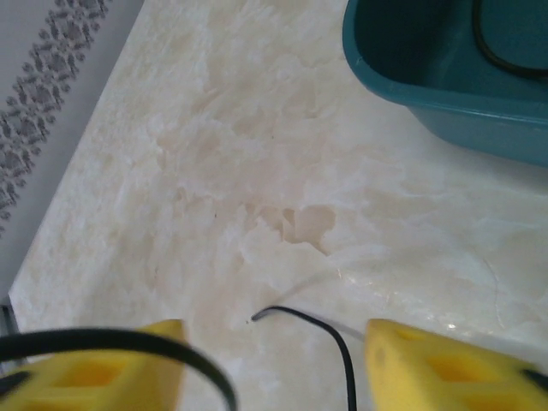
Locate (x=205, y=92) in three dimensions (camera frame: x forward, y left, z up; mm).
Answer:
(332, 68, 115)

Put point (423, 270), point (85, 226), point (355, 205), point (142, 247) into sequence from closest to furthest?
1. point (423, 270)
2. point (355, 205)
3. point (142, 247)
4. point (85, 226)

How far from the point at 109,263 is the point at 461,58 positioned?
1.146 ft

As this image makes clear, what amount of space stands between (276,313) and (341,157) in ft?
0.327

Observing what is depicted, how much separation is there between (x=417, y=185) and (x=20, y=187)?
639 millimetres

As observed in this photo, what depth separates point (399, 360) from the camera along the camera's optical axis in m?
0.074

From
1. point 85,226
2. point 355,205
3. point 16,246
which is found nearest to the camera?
point 355,205

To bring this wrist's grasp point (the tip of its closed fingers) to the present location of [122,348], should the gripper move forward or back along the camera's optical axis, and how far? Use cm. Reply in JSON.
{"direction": "back", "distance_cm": 2.2}

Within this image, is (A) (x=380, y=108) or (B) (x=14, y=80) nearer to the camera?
(A) (x=380, y=108)

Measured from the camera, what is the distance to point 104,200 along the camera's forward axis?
413mm

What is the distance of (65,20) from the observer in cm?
55.1

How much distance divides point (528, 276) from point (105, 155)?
0.476m

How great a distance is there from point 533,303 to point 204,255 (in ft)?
0.652

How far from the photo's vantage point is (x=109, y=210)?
39.3 centimetres

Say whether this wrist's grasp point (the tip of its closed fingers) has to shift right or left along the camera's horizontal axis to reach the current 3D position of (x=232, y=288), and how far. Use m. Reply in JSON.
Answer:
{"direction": "left", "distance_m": 0.028}

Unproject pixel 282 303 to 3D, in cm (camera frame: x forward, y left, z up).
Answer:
(19.6, -0.5, -5.5)

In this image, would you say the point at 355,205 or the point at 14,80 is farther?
the point at 14,80

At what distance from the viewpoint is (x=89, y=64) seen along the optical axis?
1.930ft

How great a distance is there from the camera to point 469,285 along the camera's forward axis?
13.8 centimetres

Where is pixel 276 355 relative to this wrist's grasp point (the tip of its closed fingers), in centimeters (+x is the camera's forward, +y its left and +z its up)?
(9.4, 0.0, -4.7)

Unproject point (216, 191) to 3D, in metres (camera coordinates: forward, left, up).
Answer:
(0.270, 0.046, 0.014)

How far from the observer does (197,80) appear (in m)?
0.353

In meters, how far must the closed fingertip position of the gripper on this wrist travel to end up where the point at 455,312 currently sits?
0.087

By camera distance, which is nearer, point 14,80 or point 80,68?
point 14,80

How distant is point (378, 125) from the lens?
0.625 ft

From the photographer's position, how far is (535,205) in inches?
5.20

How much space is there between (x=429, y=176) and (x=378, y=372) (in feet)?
0.351
